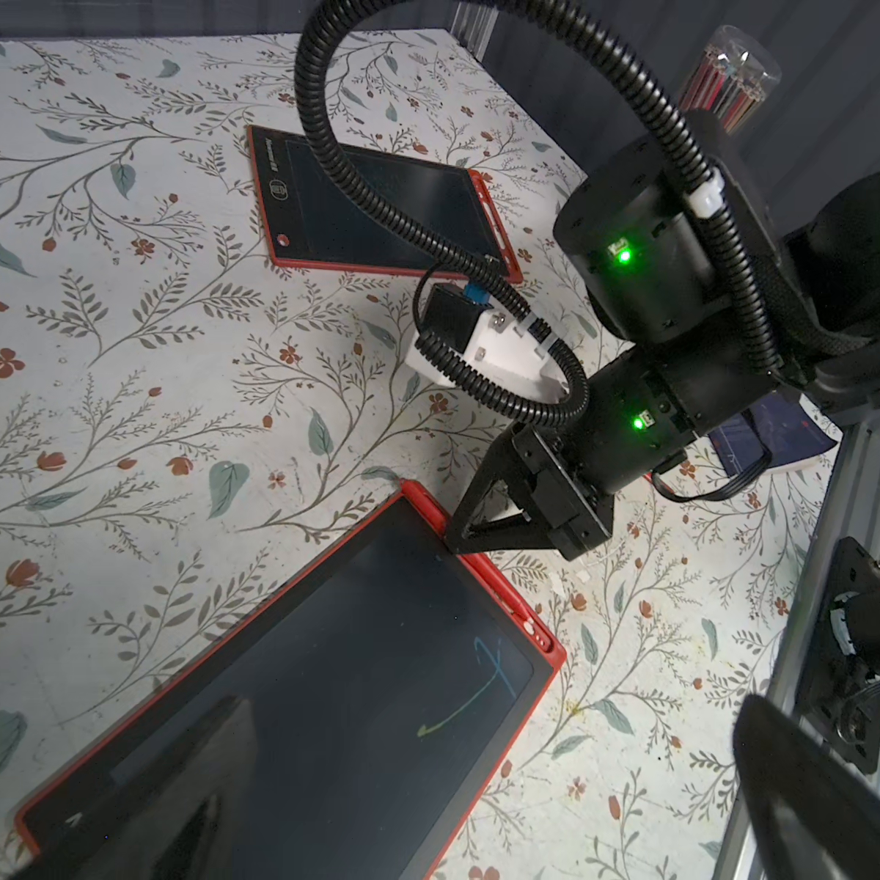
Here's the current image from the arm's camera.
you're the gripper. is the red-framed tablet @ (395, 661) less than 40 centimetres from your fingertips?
yes
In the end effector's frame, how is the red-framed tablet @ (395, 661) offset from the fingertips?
left by 5.1 centimetres, down by 13.4 centimetres and forward by 12.5 centimetres
